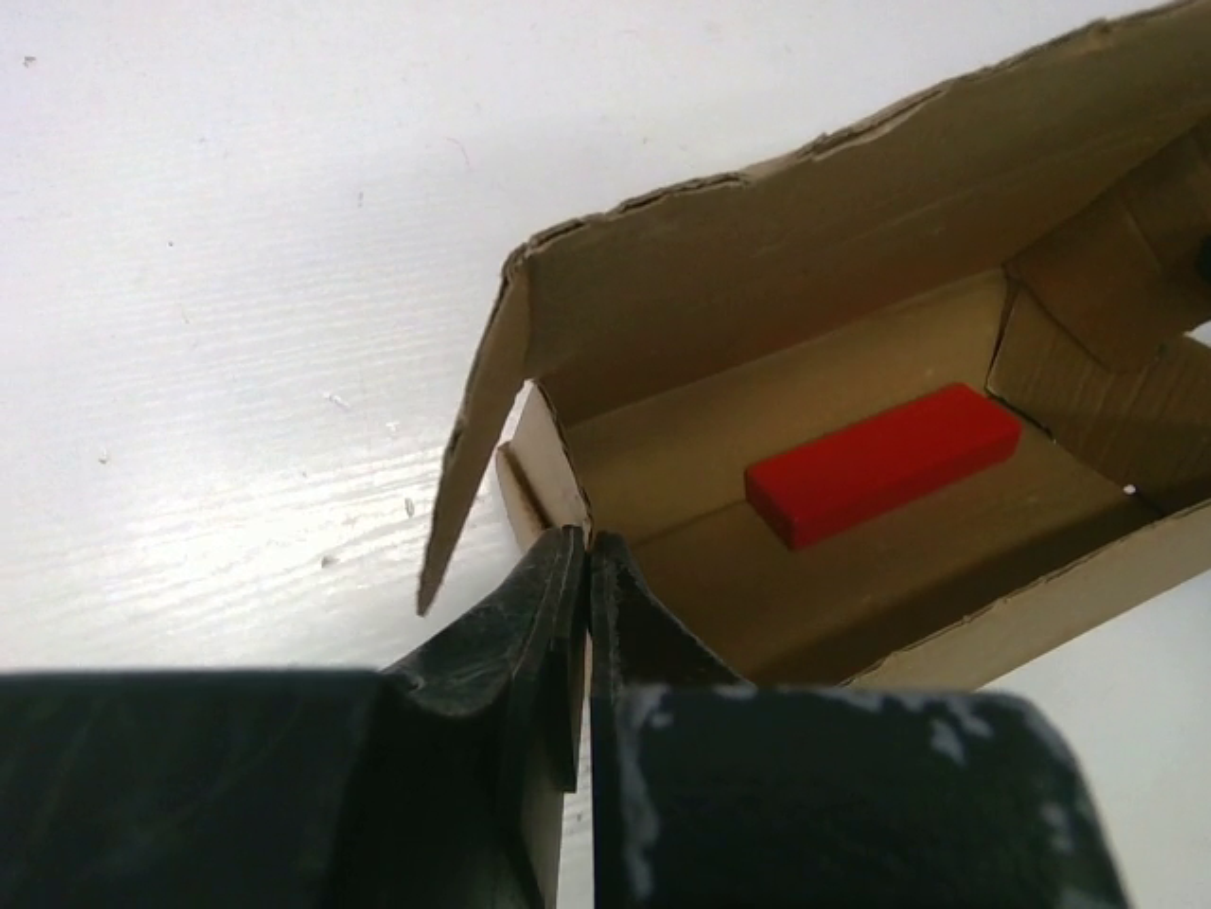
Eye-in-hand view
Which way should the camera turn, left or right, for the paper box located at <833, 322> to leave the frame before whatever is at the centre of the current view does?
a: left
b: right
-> a
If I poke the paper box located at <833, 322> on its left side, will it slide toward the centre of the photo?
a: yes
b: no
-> b
